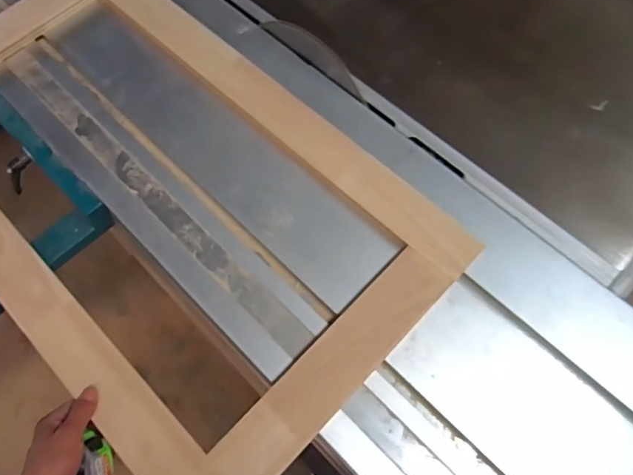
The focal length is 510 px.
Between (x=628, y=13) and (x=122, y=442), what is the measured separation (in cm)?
97.2

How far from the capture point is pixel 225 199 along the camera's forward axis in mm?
704

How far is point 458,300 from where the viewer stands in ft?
2.180

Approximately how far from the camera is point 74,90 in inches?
29.44

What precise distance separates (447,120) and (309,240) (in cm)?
28.2

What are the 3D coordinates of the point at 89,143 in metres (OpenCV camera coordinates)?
(-0.342, -0.141, 0.716)

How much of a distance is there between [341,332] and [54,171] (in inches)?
18.66

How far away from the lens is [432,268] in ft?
2.160

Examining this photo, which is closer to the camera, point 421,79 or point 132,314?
point 421,79

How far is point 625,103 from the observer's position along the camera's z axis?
0.823 metres

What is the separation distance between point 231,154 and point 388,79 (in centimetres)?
27.3

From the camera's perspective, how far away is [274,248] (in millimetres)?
682

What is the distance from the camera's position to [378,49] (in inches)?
32.54

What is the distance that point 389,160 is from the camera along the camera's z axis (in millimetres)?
750

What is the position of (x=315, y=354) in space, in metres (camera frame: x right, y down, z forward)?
(-0.005, 0.139, 0.613)

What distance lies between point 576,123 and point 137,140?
0.651m

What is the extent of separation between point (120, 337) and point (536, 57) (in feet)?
3.977

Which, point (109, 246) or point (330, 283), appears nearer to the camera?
point (330, 283)

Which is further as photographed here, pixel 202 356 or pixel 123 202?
pixel 202 356

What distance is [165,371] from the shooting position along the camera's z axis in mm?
1383

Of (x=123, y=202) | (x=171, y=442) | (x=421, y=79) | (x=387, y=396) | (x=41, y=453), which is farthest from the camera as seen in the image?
(x=421, y=79)

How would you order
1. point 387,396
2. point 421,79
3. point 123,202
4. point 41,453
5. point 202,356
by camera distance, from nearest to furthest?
point 41,453, point 387,396, point 123,202, point 421,79, point 202,356

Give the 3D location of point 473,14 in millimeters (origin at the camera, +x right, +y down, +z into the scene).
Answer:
(246, -359, 849)
